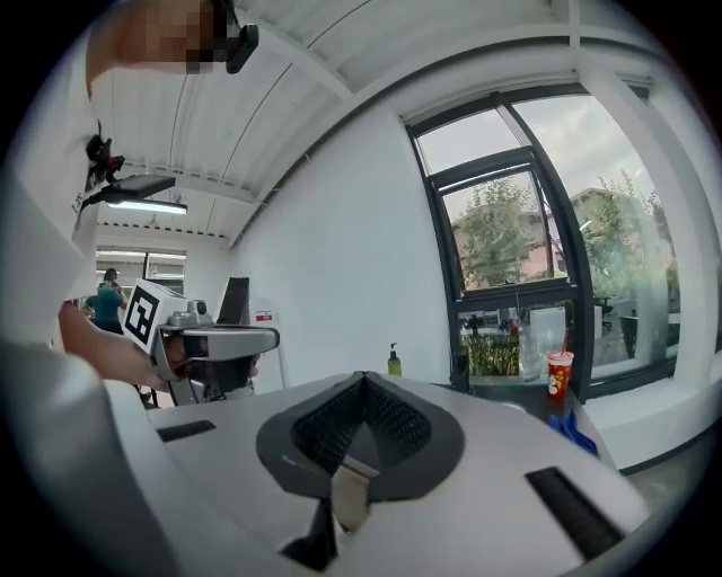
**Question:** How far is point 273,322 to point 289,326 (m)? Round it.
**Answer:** 0.28

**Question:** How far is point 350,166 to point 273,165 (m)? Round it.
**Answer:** 1.13

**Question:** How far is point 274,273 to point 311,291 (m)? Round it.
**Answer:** 0.74

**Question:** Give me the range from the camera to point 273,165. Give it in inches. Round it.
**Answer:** 62

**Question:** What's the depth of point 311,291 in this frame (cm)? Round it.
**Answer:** 136

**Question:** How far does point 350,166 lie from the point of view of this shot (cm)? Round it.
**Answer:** 116

